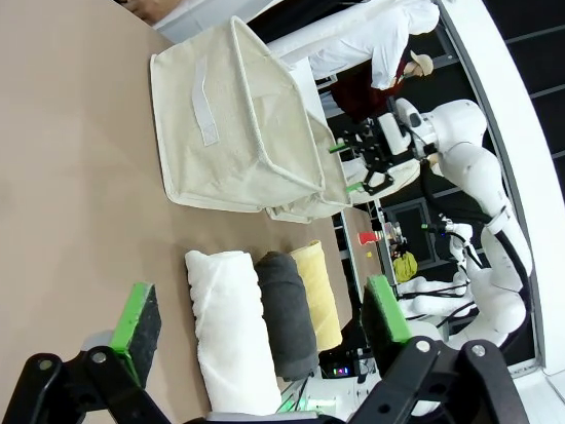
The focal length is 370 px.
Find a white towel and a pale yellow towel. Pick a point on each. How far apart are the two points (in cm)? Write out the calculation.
White towel: at (236, 361), depth ≈ 37.8 cm
Pale yellow towel: at (309, 257), depth ≈ 71.5 cm
Gap in the image plane ≈ 13.8 cm
Depth gap = 71.5 − 37.8 = 33.7 cm
Total distance = √(gap in the image plane² + depth gap²) = √(13.8² + 33.7²) = 36.4 cm
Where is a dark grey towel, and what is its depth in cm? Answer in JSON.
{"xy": [287, 313], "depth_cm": 54.5}
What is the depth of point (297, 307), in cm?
55.4
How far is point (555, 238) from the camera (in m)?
2.977
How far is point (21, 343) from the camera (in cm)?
21.7
